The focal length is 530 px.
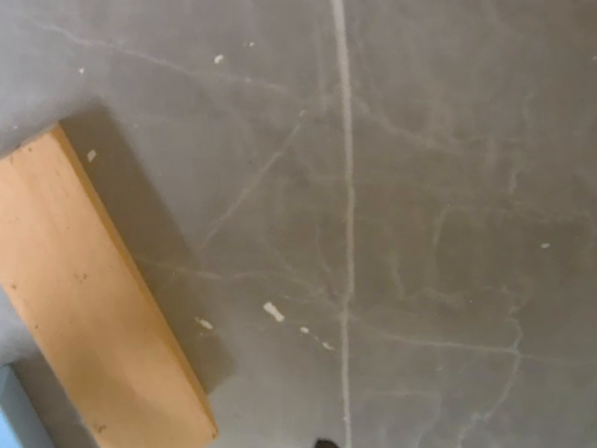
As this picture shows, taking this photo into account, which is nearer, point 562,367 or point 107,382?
point 107,382

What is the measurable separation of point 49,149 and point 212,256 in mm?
49

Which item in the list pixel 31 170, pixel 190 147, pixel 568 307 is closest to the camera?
pixel 31 170

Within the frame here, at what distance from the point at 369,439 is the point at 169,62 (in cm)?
10.8

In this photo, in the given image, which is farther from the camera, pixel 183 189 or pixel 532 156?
pixel 532 156

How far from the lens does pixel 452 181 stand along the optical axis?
148mm

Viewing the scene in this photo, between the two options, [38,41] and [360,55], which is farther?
[360,55]

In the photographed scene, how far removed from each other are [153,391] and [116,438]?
14mm

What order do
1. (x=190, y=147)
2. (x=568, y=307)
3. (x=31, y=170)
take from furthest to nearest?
1. (x=568, y=307)
2. (x=190, y=147)
3. (x=31, y=170)

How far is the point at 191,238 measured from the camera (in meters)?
0.126

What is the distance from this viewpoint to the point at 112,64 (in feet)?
0.355

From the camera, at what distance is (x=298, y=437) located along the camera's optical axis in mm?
153

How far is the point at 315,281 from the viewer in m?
0.142

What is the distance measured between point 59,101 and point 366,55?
2.81 inches

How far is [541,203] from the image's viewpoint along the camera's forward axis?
0.523ft

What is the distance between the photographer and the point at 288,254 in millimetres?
137

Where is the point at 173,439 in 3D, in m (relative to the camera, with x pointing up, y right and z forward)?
(-0.046, -0.029, 0.123)

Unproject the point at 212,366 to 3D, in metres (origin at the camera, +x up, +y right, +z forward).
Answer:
(-0.033, -0.022, 0.138)

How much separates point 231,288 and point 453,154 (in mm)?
62

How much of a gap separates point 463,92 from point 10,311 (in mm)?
119

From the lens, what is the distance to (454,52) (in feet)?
0.456

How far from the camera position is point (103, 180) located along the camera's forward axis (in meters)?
0.115

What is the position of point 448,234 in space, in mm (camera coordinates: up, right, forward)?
(-2, 34, 152)
